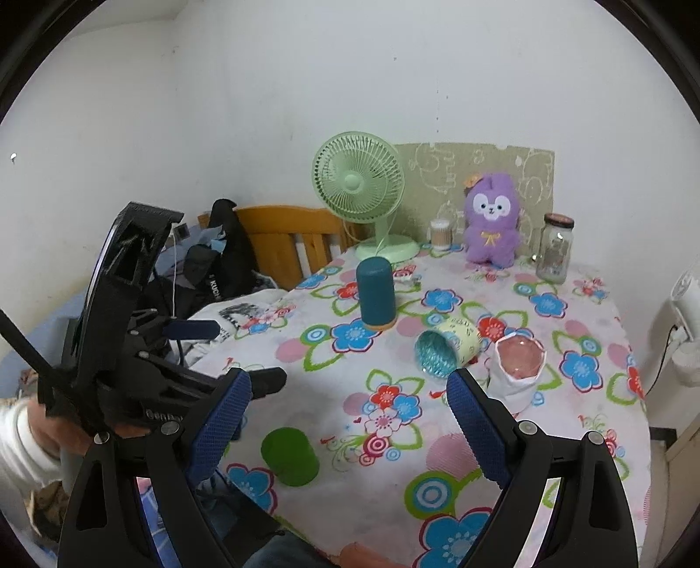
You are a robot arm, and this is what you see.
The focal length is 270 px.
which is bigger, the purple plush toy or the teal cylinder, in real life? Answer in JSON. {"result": "purple plush toy"}
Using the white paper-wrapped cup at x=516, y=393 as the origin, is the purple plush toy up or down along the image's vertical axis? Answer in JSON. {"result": "up"}
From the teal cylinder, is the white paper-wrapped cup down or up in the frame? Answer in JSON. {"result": "down"}
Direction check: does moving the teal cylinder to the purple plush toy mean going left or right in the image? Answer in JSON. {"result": "right"}
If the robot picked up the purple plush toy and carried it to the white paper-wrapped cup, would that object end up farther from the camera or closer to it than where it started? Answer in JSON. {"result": "closer"}
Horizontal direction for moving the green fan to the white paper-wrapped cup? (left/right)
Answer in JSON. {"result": "right"}
